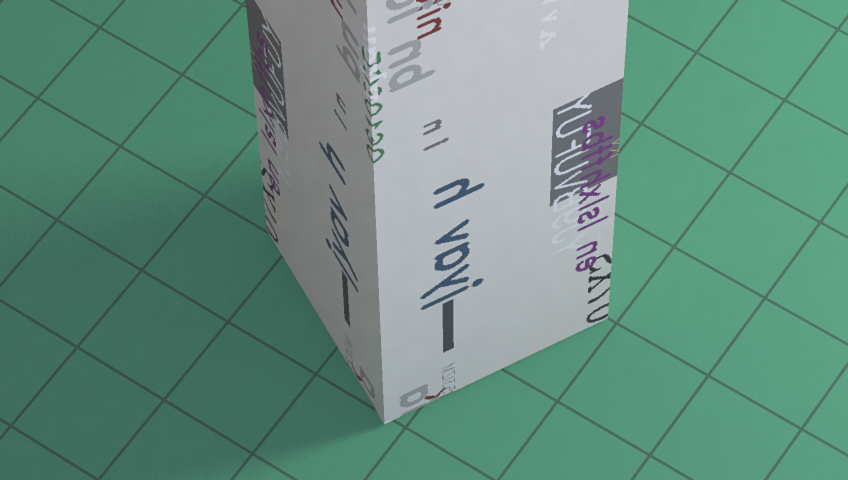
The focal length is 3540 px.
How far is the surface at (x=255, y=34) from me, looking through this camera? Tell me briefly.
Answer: I'd estimate 87.3 cm.
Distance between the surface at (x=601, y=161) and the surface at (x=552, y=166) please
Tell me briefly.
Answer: My estimate is 1.6 cm.
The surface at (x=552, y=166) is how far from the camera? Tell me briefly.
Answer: Depth: 86.2 cm.
